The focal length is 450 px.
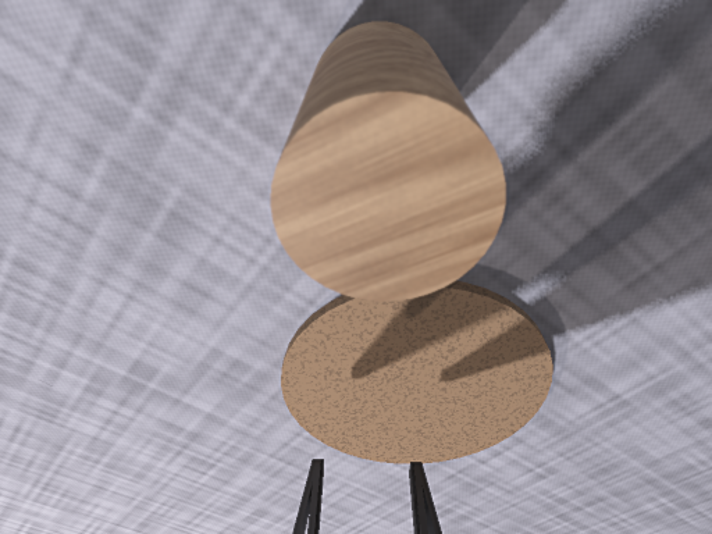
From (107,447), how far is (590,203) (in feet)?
0.622

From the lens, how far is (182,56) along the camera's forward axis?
91mm

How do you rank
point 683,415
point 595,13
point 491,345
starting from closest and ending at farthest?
1. point 595,13
2. point 491,345
3. point 683,415

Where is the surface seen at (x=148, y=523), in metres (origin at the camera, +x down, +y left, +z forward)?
(0.123, 0.099, 0.213)

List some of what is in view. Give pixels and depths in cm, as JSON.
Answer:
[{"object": "cylinder", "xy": [385, 171], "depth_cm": 5.1}, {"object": "coaster", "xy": [416, 374], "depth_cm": 14.1}]

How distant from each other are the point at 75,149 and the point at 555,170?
0.112 m

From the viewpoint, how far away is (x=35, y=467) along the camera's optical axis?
0.186 meters

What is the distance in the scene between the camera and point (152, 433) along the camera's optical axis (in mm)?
169

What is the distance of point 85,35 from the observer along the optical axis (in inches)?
3.51

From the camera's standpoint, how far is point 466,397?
0.483ft

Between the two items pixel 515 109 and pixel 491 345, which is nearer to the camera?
pixel 515 109

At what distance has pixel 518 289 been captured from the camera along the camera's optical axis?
0.125 metres

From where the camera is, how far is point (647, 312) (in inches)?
5.09

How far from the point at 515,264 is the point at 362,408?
0.232ft

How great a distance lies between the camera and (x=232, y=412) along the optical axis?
0.528 feet

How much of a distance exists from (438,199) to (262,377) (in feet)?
0.375

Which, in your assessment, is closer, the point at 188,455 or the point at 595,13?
the point at 595,13

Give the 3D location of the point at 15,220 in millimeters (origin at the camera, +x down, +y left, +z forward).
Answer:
(-12, 88, 115)
